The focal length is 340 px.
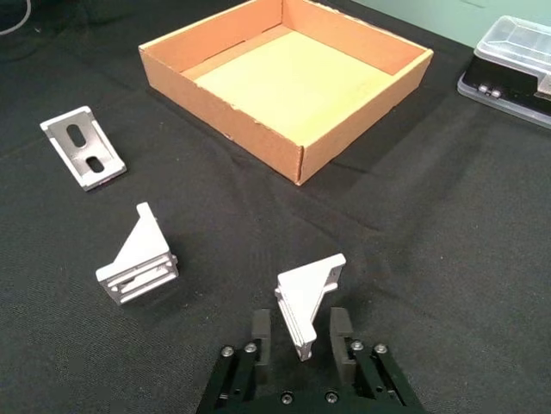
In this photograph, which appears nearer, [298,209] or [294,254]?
[294,254]

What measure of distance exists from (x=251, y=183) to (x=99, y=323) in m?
0.142

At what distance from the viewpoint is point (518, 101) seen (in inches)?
13.00

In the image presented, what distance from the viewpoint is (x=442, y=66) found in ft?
1.287

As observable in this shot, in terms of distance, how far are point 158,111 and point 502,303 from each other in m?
0.315

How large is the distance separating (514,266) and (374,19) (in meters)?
0.372

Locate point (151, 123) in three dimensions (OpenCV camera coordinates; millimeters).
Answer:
(-112, -77, 309)

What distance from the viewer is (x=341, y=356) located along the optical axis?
5.34 inches

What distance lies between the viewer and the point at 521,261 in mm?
237

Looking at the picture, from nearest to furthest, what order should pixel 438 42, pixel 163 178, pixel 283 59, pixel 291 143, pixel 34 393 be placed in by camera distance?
pixel 34 393 < pixel 291 143 < pixel 163 178 < pixel 283 59 < pixel 438 42

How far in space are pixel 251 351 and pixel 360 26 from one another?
35.9 centimetres

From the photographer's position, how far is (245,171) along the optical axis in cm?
27.8

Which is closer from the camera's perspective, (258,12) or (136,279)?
(136,279)

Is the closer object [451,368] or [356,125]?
[451,368]

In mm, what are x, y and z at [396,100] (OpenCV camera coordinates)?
(120, -106, 334)

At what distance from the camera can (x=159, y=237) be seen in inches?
7.69

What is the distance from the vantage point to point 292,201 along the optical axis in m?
0.261

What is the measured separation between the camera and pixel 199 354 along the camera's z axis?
0.623 feet

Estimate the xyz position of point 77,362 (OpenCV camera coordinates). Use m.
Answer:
(-0.109, 0.085, 0.185)

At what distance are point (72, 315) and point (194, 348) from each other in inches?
3.03

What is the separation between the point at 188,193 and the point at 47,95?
19.6cm

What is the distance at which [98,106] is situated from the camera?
321 mm

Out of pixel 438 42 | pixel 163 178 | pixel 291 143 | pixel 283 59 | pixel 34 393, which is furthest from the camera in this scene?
pixel 438 42
